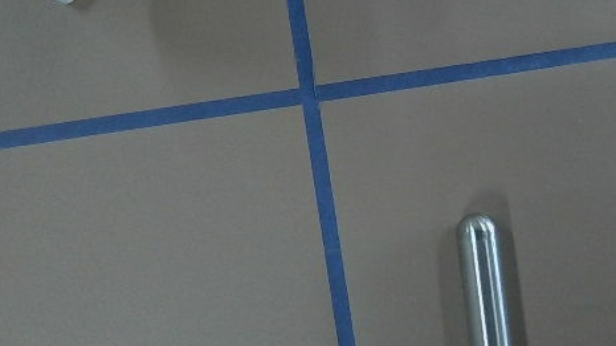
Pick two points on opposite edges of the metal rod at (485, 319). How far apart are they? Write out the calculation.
True size ≈ 2.2 cm
Endpoints: (469, 322), (506, 317)
Size in the image = √((506 - 469)² + (322 - 317)²) = 37 px
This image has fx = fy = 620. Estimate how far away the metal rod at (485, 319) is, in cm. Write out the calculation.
Distance = focal length × true size / size in the image = 620 × 2.2 / 37 = 36.9 cm
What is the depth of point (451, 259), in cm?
36.9
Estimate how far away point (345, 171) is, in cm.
36.4
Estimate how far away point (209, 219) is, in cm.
35.9
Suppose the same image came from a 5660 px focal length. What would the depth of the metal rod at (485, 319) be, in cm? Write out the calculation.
Distance = focal length × true size / size in the image = 5660 × 2.2 / 37 = 336.5 cm
